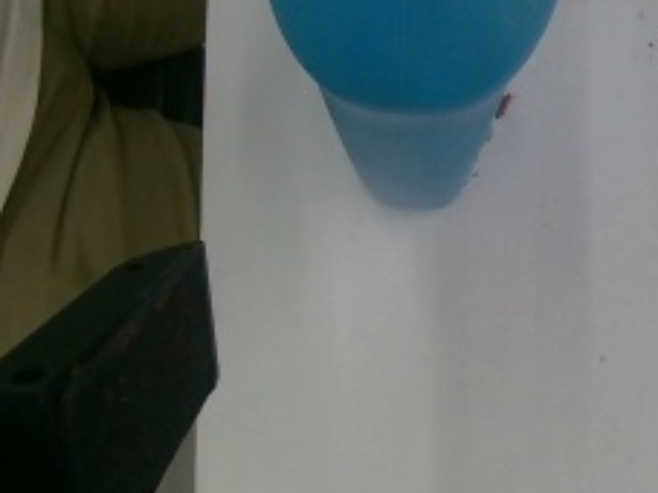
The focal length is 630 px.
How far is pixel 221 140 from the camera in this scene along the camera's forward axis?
27.2 cm

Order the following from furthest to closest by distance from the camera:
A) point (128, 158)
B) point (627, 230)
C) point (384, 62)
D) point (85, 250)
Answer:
1. point (128, 158)
2. point (85, 250)
3. point (627, 230)
4. point (384, 62)

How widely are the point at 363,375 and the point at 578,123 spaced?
13.7 cm

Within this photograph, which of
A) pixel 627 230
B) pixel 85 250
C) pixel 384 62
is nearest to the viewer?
pixel 384 62

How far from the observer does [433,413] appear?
25.4 cm

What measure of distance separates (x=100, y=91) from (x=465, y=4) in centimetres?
38.2

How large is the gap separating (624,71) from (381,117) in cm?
18.6

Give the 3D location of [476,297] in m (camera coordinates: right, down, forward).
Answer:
(0.061, 0.021, 0.254)

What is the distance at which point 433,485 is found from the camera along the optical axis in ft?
0.829

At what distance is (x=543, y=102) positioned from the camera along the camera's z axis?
253 mm

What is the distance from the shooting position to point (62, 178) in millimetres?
373

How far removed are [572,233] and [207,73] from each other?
16.7cm

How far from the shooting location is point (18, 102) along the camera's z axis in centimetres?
35.6

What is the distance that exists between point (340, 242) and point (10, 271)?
0.192m

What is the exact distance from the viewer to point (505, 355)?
0.823 feet

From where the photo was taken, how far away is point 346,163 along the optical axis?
264mm

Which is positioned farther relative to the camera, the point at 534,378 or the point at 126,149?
the point at 126,149

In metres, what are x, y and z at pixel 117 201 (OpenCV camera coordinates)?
(-0.118, -0.026, 0.379)

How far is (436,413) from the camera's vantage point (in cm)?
25.4

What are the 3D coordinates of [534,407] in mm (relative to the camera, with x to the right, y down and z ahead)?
(84, 66, 248)

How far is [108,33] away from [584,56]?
0.979 ft
